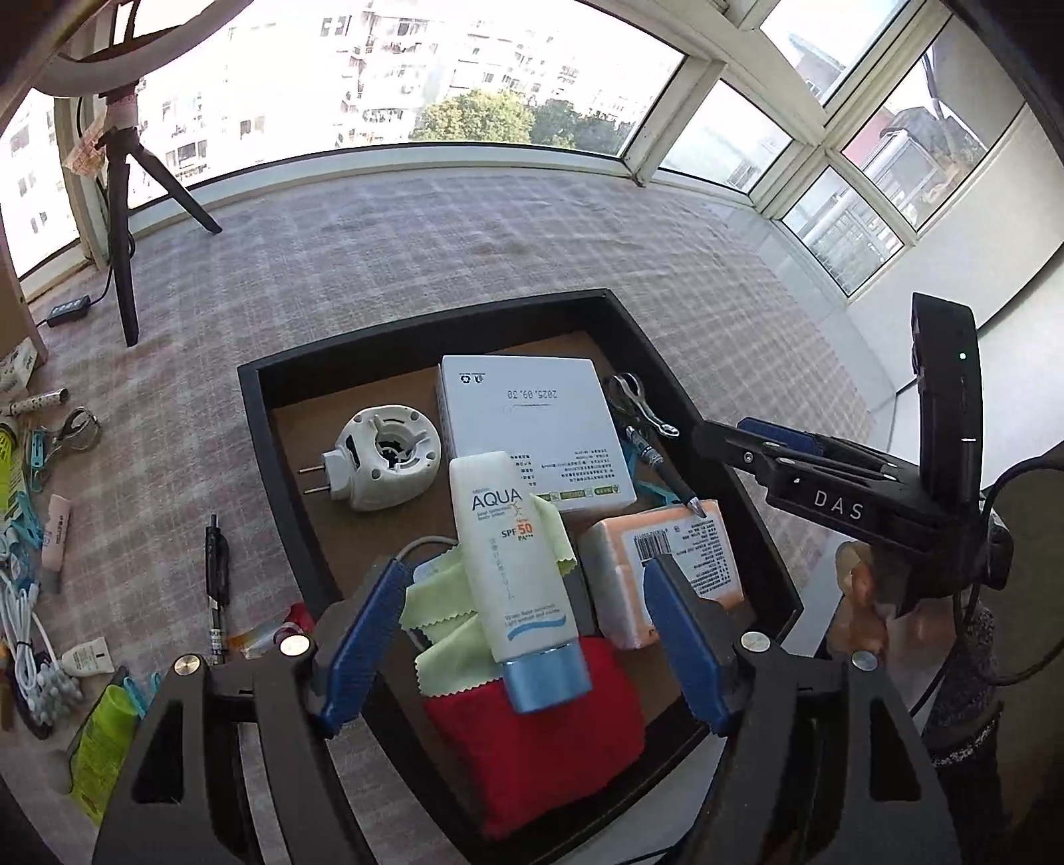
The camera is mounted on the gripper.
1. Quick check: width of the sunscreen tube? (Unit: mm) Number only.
46
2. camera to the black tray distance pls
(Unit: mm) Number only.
200
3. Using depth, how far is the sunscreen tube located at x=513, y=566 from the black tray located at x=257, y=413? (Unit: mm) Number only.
170
